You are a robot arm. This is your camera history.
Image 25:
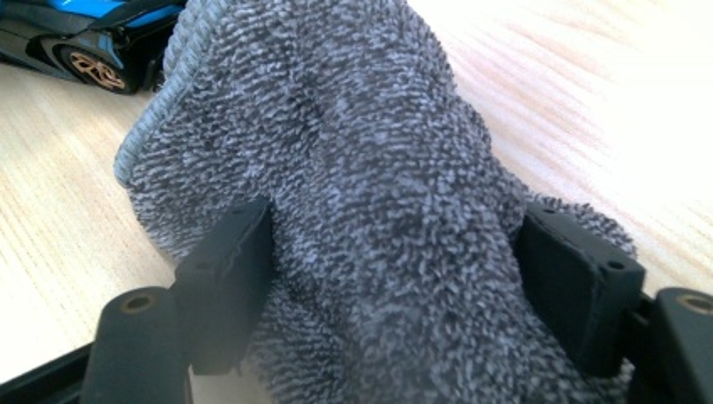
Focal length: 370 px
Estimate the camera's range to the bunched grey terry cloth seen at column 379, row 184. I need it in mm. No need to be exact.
67
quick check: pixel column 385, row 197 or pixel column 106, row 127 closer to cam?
pixel column 385, row 197
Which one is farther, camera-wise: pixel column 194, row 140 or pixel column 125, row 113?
pixel column 125, row 113
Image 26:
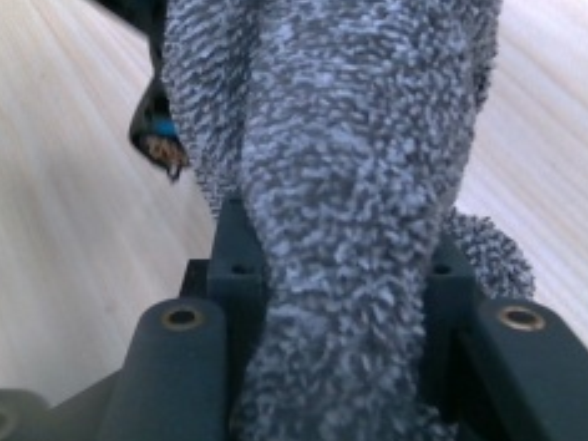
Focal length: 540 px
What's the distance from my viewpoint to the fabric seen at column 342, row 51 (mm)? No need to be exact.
76
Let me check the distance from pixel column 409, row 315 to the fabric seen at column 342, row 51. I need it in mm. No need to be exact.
37
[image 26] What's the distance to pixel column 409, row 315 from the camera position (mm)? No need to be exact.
72
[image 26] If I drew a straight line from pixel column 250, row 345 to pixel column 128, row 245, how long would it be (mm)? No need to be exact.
178
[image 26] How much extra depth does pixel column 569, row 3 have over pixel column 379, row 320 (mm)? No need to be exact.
196
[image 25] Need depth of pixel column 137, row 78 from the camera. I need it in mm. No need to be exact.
127
